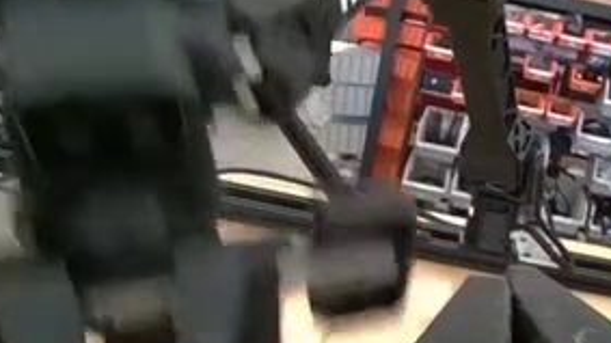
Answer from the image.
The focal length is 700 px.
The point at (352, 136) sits 2.614 meters from the camera.
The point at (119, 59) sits 0.202 meters from the camera.
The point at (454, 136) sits 2.466 meters from the camera.
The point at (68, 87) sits 0.200 meters from the camera.
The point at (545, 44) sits 2.166 meters from the camera.
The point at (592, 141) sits 2.122 meters from the camera.
